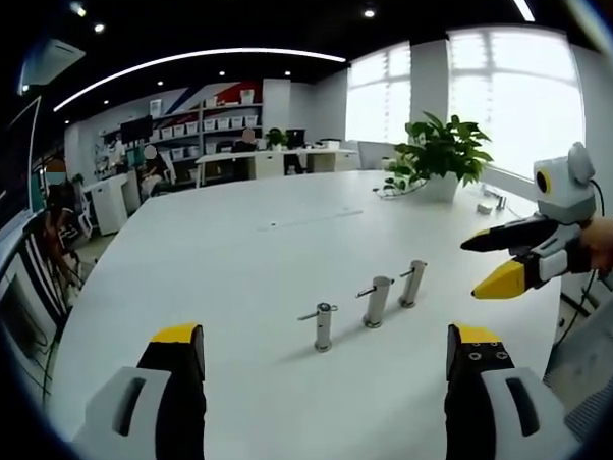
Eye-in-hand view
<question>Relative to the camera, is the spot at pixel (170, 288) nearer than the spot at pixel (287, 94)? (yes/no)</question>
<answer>Yes</answer>
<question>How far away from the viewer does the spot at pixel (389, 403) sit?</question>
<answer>Approximately 140 mm</answer>
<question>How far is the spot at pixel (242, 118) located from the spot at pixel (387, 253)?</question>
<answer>Approximately 5334 mm</answer>
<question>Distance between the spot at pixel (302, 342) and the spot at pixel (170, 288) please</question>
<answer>Approximately 232 mm</answer>
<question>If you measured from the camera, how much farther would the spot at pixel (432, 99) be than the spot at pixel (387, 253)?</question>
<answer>Approximately 1729 mm</answer>
